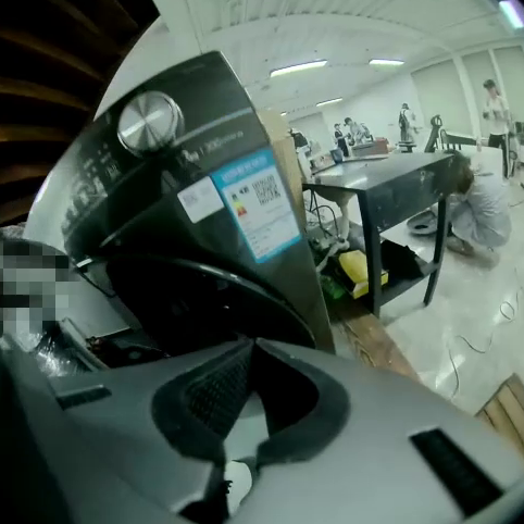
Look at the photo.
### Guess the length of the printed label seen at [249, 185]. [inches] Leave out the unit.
4.3

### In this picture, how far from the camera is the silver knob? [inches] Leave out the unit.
4.2

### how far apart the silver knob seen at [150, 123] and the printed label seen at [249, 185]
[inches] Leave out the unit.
4.5

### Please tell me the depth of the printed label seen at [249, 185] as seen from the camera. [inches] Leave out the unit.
6.2

